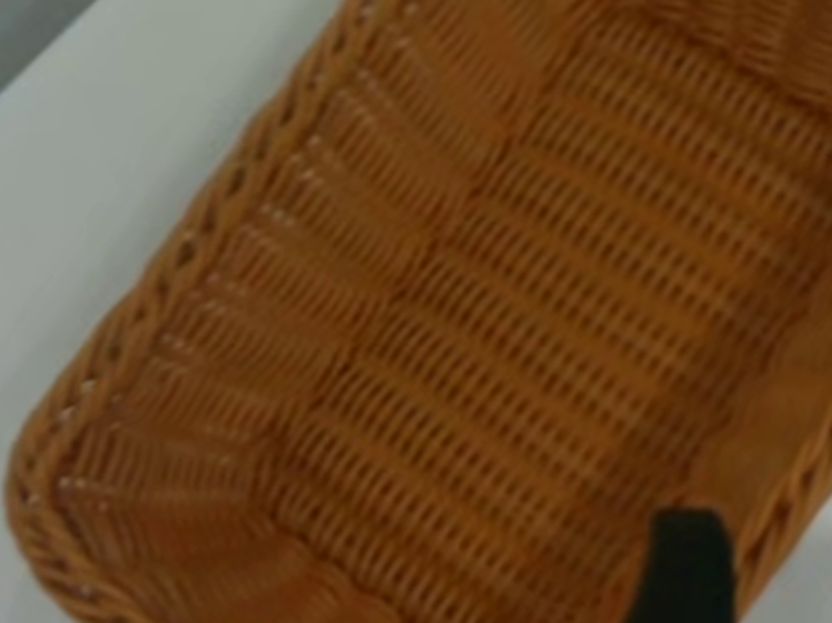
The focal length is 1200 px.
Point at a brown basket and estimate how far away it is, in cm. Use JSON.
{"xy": [566, 316], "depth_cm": 46.6}
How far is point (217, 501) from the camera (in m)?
0.45
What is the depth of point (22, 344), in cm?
50.7
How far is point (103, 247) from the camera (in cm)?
50.7
